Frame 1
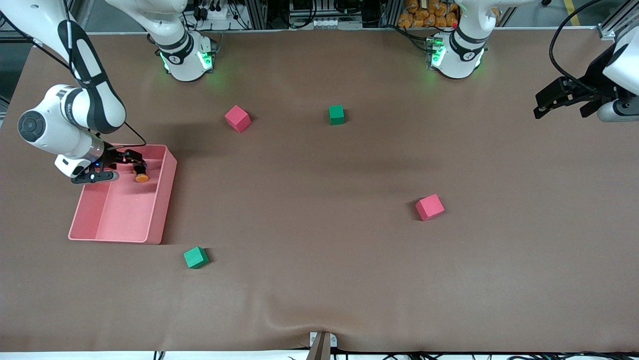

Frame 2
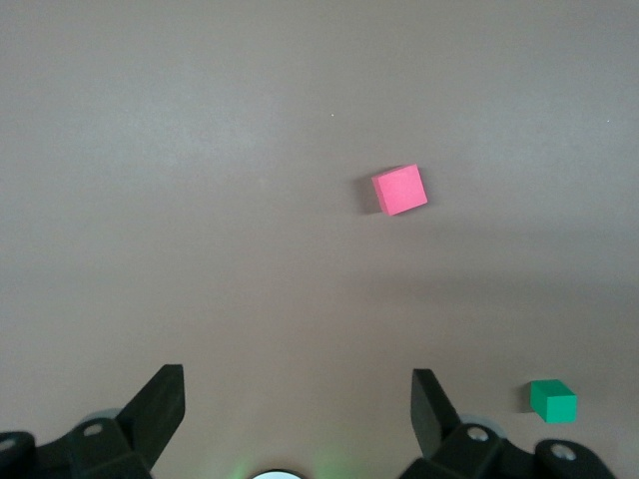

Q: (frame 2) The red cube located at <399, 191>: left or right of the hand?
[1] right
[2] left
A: [1]
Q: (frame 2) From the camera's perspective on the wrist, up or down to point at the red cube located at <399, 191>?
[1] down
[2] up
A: [2]
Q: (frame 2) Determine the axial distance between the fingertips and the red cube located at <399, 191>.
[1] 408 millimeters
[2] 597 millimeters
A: [1]
